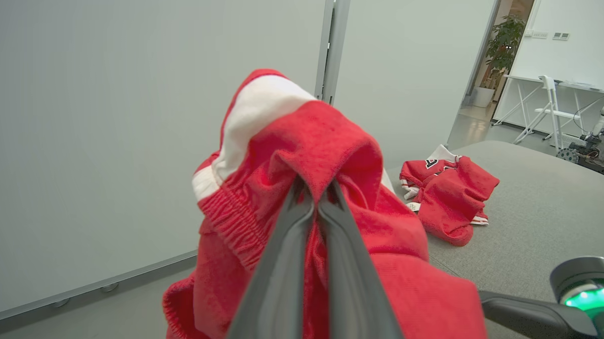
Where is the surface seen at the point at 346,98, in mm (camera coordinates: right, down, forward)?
(148, -235, 798)

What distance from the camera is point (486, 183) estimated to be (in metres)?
0.428

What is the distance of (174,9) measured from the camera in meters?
0.434

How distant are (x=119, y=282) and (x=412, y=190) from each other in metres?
0.769

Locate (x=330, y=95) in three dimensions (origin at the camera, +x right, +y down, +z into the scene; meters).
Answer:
(0.090, -0.231, 0.753)

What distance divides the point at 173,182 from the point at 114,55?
11.07 inches

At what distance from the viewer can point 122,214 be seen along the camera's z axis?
54.3 centimetres

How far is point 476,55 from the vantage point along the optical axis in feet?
3.757

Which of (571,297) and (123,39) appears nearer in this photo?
(571,297)

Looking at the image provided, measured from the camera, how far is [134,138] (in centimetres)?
49.3

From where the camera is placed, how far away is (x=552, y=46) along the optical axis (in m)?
2.876

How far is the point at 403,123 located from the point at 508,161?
406mm

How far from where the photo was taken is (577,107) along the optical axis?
8.595ft

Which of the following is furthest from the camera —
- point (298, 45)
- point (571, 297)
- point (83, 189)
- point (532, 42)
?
point (532, 42)

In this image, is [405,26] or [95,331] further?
[405,26]

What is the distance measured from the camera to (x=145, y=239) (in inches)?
23.59

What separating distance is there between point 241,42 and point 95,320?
714 millimetres

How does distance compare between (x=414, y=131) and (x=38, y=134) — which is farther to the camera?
(x=414, y=131)

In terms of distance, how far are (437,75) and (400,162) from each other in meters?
0.421

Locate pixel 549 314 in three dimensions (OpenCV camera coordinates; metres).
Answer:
(0.130, 0.077, 0.121)

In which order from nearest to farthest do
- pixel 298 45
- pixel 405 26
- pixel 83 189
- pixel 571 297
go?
pixel 571 297, pixel 83 189, pixel 298 45, pixel 405 26

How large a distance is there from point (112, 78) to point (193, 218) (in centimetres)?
36.9

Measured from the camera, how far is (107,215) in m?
0.526
